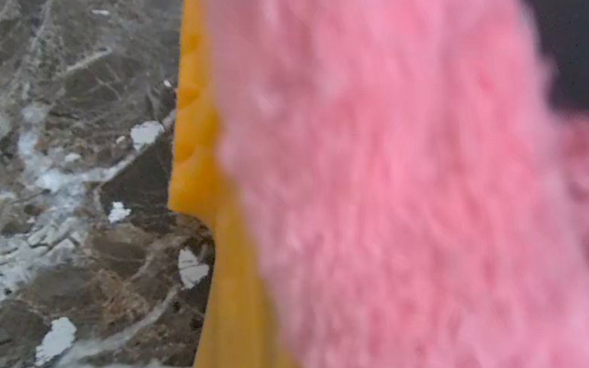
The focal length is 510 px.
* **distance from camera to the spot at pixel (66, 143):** 5.8 inches
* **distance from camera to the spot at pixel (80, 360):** 5.2 inches
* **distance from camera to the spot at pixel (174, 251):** 5.6 inches
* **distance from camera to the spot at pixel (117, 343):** 5.3 inches
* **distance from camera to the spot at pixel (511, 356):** 2.0 inches
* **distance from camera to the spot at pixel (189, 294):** 5.5 inches
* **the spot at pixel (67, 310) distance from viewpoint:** 5.3 inches
